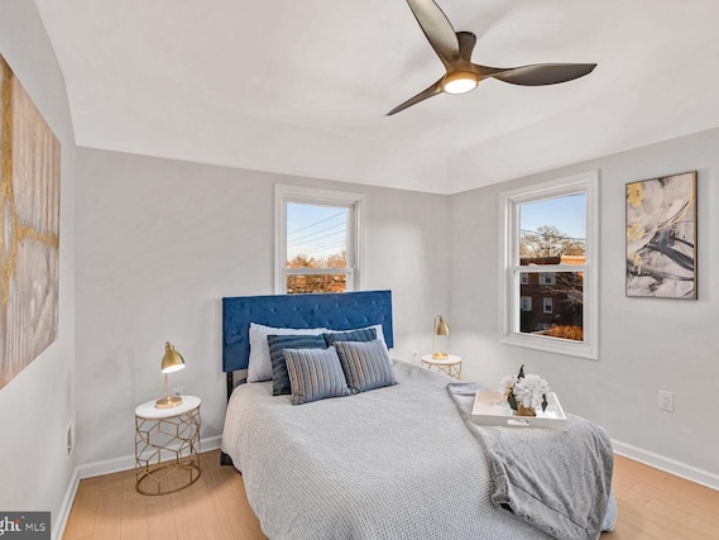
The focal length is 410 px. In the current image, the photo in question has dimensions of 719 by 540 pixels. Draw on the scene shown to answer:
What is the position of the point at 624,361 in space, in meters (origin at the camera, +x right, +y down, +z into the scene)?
(1.96, 0.67, 2.98)

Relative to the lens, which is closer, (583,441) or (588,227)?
(583,441)

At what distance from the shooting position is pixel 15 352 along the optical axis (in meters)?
1.39

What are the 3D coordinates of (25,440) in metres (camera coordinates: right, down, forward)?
(-1.27, 0.65, 1.58)

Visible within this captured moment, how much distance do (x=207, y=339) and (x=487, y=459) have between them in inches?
88.9

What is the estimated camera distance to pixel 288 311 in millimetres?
3446

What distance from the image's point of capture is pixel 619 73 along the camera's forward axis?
251 centimetres

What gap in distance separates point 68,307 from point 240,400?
1196 mm

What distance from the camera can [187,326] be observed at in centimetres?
312

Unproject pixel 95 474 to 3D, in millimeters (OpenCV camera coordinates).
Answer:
(-1792, 1390, 2815)

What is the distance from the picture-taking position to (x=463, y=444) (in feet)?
6.21

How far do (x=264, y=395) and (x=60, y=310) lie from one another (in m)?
1.27

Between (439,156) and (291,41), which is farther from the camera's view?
(439,156)

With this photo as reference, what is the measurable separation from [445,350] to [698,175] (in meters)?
2.69

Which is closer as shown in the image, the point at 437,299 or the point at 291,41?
the point at 291,41

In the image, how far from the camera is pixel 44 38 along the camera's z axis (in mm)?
2038

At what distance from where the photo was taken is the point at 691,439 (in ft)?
8.61

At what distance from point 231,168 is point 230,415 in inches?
74.0

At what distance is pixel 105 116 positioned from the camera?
279 centimetres

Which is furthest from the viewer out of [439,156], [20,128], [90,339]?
[439,156]

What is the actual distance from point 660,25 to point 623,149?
1.06 metres

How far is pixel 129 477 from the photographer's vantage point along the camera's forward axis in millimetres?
2814

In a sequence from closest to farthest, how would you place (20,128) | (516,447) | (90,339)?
(20,128) → (516,447) → (90,339)
